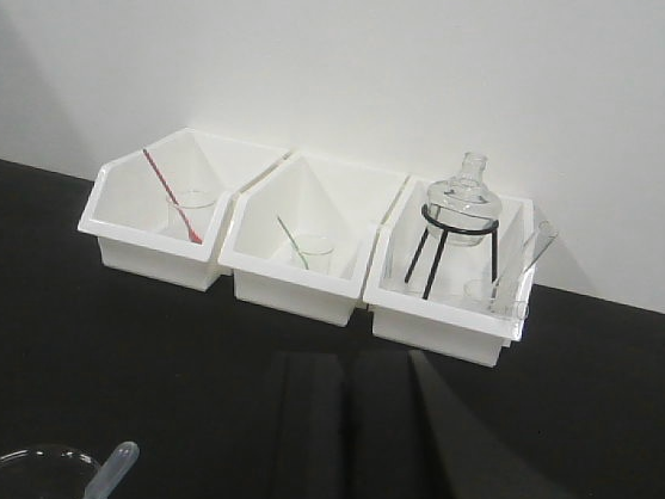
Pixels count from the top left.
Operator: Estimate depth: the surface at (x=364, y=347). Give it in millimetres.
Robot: 597
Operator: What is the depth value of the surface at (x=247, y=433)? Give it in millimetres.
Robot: 87
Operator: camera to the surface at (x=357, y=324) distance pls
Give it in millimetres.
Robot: 631
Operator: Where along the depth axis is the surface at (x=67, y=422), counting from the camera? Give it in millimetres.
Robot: 469
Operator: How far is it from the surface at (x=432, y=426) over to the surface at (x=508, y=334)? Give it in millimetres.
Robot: 482
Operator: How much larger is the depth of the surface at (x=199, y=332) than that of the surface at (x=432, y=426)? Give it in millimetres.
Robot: 502
